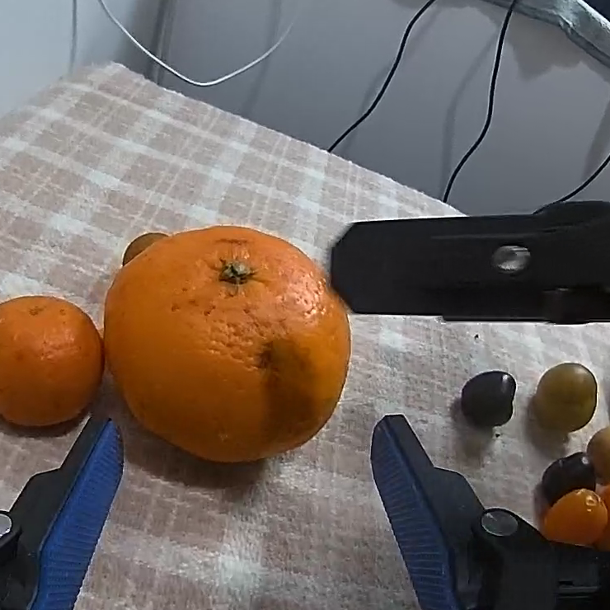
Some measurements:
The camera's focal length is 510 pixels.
**Question:** Width across the large orange near 225,331, please. Give it in centimeters. Tell me briefly.
**Answer:** Looks like 6.7 cm.

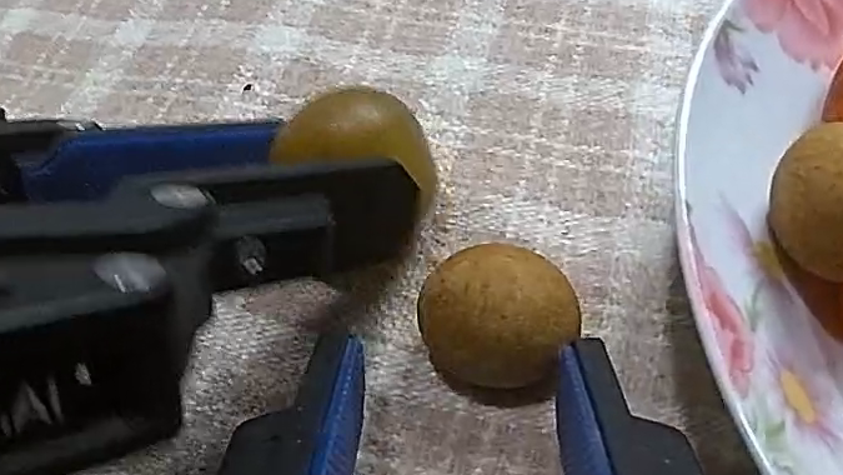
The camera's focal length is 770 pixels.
**Question:** Width across the small brown rough fruit near 497,313, please. Give it in centimeters. Tell me briefly.
**Answer:** Looks like 2.7 cm.

